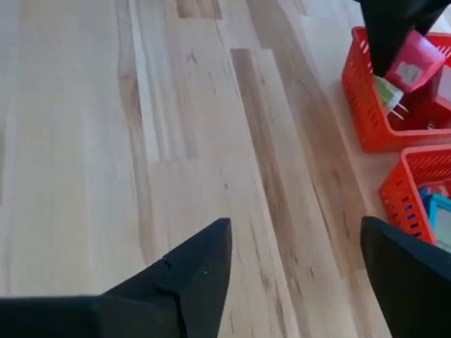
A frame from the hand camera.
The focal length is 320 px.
Input: How far off are the gripper fingertips from the red basket @ (381,139)? Round it. Answer in a sentence.
Output: From the end effector fingertips to the red basket @ (381,139) it is 18 centimeters.
